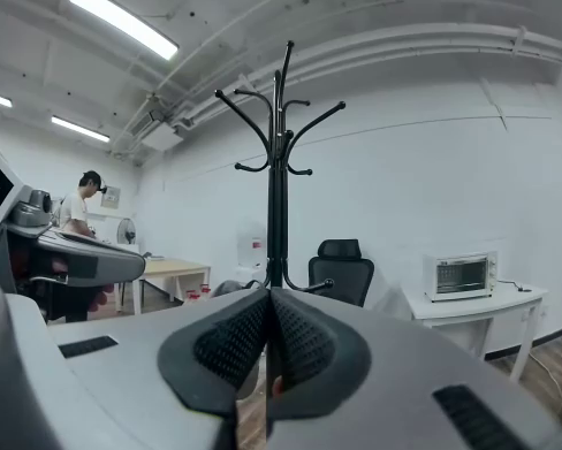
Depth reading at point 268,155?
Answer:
0.47 m
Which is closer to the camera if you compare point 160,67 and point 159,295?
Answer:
point 160,67
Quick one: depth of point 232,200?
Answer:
2.26 m
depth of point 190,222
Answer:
2.67 m
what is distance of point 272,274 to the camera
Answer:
0.44 m
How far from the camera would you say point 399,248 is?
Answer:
1.34 m
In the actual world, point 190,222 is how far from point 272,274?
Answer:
2.66 m
